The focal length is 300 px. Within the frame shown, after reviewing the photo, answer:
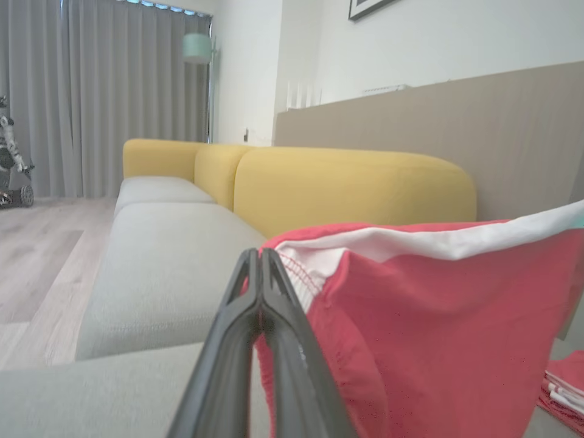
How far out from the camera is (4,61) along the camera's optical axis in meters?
2.548

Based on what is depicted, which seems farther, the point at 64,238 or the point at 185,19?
the point at 185,19

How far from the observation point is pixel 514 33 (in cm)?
97.5

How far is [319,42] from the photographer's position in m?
1.923

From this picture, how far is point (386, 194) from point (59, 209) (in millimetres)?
2964

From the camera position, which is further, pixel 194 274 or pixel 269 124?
pixel 269 124

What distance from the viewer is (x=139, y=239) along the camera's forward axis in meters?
0.878

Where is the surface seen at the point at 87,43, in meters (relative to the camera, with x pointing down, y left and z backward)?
(-1.825, 2.103, -2.852)

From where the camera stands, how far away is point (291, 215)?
3.366 ft

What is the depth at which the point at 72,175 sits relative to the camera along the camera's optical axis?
300.9 cm

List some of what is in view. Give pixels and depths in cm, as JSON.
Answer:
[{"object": "curtain", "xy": [111, 92], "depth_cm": 304.3}]

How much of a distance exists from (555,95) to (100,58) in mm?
3711

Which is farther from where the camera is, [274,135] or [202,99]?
[202,99]

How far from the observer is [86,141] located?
3019mm

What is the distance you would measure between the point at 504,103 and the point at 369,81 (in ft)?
2.889

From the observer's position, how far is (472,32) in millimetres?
1090

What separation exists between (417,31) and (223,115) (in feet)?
6.634

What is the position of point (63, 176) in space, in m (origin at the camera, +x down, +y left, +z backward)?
(-0.471, 2.488, -2.970)
